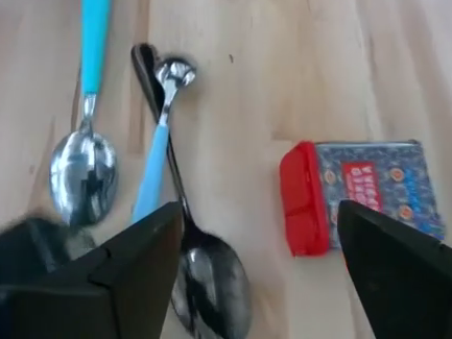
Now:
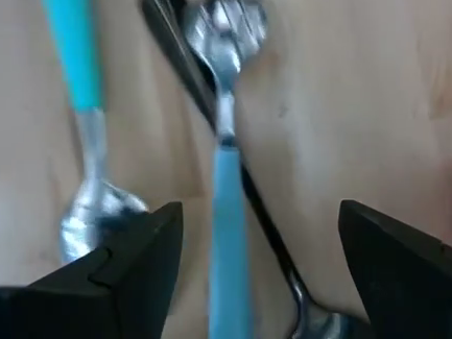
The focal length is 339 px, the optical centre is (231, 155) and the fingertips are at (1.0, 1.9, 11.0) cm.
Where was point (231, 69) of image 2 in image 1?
[172, 94]
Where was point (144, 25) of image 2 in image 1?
[130, 63]
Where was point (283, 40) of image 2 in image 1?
[203, 88]
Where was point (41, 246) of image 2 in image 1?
[32, 166]
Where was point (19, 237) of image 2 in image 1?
[19, 157]
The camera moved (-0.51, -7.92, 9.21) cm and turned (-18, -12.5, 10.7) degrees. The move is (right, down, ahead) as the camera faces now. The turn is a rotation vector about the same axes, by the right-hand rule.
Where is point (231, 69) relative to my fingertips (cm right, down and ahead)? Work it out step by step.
Match in image 1: (172, 94)
Lens distortion: small
Without the rotation = (172, 94) rotated by (18, 12.5, -10.7) degrees = (223, -17)
Parallax in y = -17 - 69 = -86 px
Pixels from centre = -17 - 155 = -172 px
Depth = (focal length · move down - pixels from centre · move ahead) / parallax = (339 · (-7.92) - (-172) · 9.21) / (-86) = (-2684.88 - (-1584.12)) / (-86) = -1100.76 / (-86) = 12.8 cm
Right of the camera = (x - centre x) · depth / focal length = (231 - 231) · 12.8 / 339 = 0.0 cm
Down from the camera = (y - centre y) · depth / focal length = (69 - 155) · 12.8 / 339 = -3.2 cm
Offset = (right, down, depth) - fingertips = (0.0, -3.2, 12.8) - (1.0, 1.9, 11.0) = (-1.0, -5.1, 1.8) cm
If I closed now, would that point be between the fingertips? no
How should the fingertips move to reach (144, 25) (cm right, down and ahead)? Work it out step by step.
Match in image 1: (130, 63)
Lens distortion: small
Without the rotation = (130, 63) rotated by (18, 12.5, -10.7) degrees = (172, -41)
Parallax in y = -41 - 25 = -66 px
Pixels from centre = -41 - 155 = -196 px
Depth = (focal length · move down - pixels from centre · move ahead) / parallax = (339 · (-7.92) - (-196) · 9.21) / (-66) = (-2684.88 - (-1805.16)) / (-66) = -879.72 / (-66) = 13.3 cm
Right of the camera = (x - centre x) · depth / focal length = (144 - 231) · 13.3 / 339 = -3.4 cm
Down from the camera = (y - centre y) · depth / focal length = (25 - 155) · 13.3 / 339 = -5.1 cm
Offset = (right, down, depth) - fingertips = (-3.4, -5.1, 13.3) - (1.0, 1.9, 11.0) = (-4.4, -7.0, 2.3) cm
If I closed now, would that point be between the fingertips? no
